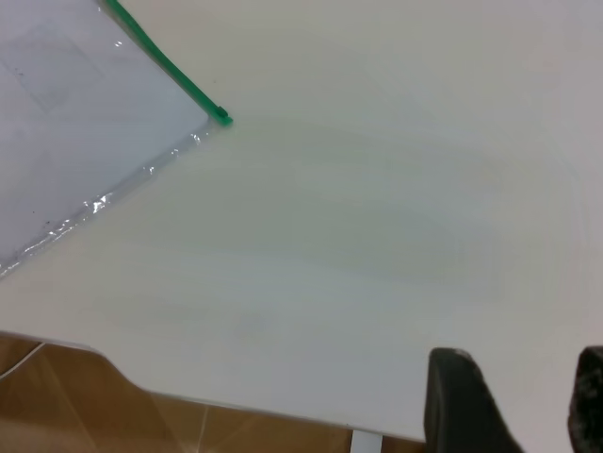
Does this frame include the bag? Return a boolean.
True
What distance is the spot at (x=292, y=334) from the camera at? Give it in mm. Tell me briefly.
437 millimetres, roughly.
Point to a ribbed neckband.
I can't answer that: there isn't a ribbed neckband in the photo.
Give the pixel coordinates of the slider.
(x=221, y=116)
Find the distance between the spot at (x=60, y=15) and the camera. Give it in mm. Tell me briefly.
Approximately 551 millimetres.
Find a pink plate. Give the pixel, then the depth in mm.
No pink plate in view, so I can't say.
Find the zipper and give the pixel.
(x=165, y=66)
